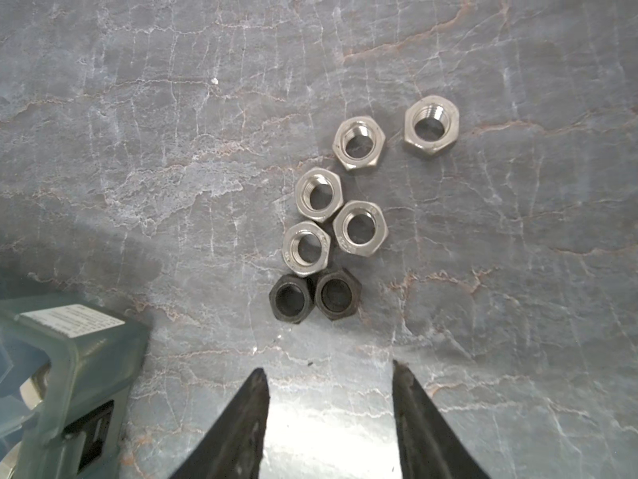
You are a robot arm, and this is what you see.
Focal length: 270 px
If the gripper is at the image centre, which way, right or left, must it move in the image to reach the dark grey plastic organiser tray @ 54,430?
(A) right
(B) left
B
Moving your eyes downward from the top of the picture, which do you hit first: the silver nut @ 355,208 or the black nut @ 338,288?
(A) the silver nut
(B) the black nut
A
